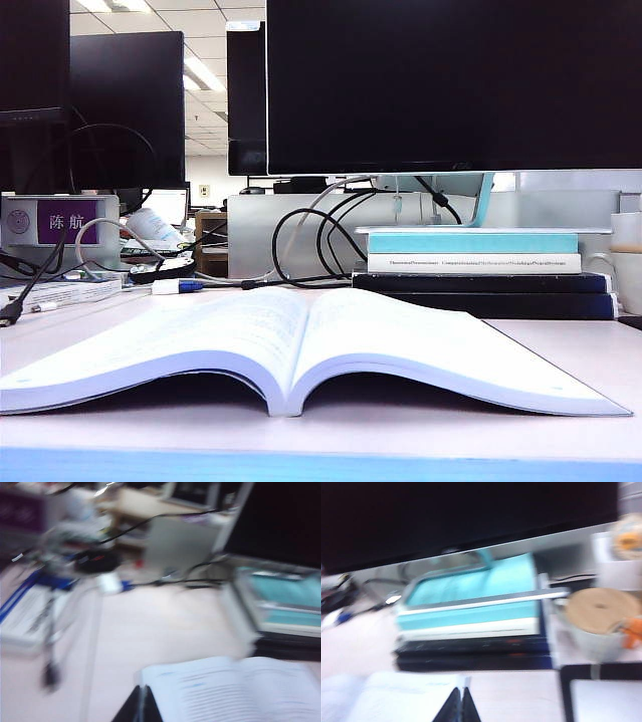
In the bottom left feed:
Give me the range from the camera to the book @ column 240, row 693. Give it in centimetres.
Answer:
38.8 centimeters.
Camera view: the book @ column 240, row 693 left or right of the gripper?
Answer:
Right.
